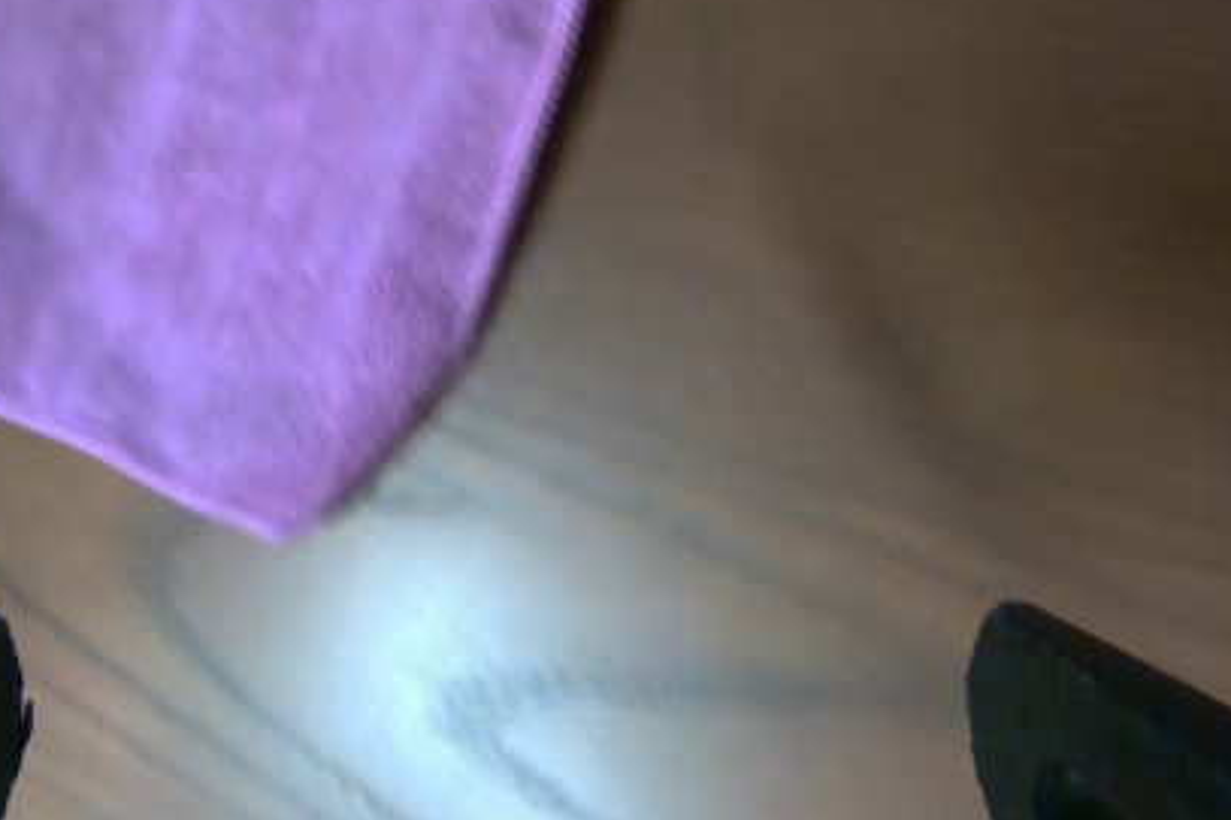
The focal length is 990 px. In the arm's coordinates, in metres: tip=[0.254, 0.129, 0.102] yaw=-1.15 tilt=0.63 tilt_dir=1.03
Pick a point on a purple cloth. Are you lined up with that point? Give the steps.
Purple cloth: at (104, 107)
Going straight down, the gripper lands at: (696, 535)
Gap right in the picture ≈ -0.156 m
Gap up in the picture ≈ 0.104 m
Picture right, in the arm's axes = (cos(yaw), sin(yaw)) = (cos(-1.15), sin(-1.15)) = (0.408, -0.913)
Picture up, in the arm's axes = (-sin(yaw), cos(yaw)) = (0.913, 0.408)
Move = gap right × picture right + gap up × picture up = -0.156 × (0.408, -0.913) + 0.104 × (0.913, 0.408) = (0.031, 0.185) m
New position = tip + move = (0.254, 0.129) + (0.031, 0.185) = (0.285, 0.314) m
Length of the move = √(0.031² + 0.185²) = 0.188 m
Lined up (within 0.02 m)? 0.188 ≥ 0.02, so no
